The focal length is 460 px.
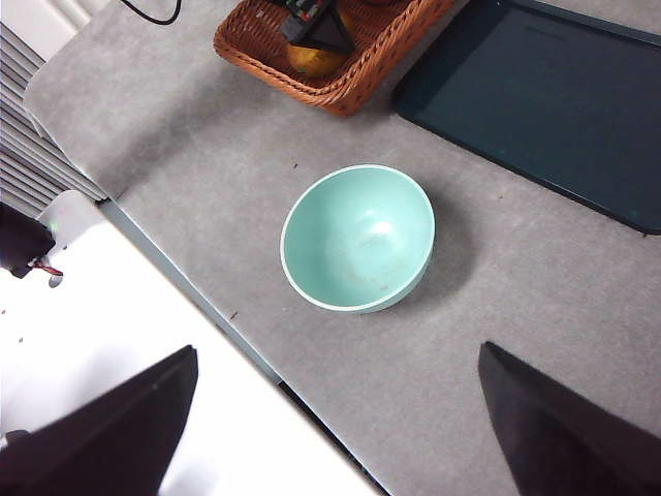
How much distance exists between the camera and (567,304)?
33.0 centimetres

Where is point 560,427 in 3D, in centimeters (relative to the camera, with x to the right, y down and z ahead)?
(4.0, 3.3, 8.5)

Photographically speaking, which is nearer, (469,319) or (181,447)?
(469,319)

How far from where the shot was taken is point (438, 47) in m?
0.46

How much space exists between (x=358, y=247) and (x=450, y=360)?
0.396 ft

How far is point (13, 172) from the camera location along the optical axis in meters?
1.43

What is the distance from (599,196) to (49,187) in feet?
5.47

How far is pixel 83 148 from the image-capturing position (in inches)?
22.78

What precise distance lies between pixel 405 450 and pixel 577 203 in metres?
0.22

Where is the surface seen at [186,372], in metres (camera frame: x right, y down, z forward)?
(-0.037, 0.031, 0.113)

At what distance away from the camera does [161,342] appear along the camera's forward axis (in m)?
0.42

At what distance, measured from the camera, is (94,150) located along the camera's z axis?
0.57 meters

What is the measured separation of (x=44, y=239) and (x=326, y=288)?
348mm

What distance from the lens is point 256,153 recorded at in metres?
0.48

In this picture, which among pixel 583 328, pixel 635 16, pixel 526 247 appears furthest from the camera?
pixel 635 16

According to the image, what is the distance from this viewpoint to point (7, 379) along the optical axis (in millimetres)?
462

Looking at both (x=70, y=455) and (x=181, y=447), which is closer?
(x=70, y=455)

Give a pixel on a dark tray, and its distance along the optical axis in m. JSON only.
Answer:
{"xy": [547, 98], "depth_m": 0.399}
